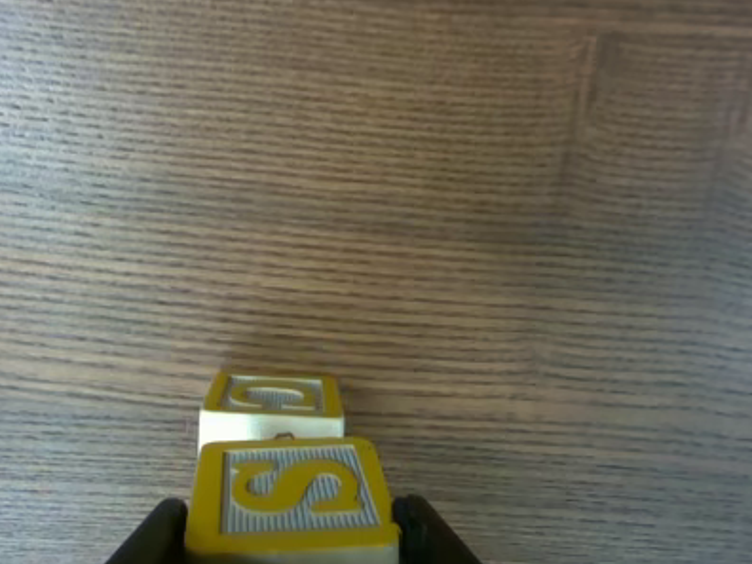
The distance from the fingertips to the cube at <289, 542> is 0.016m.
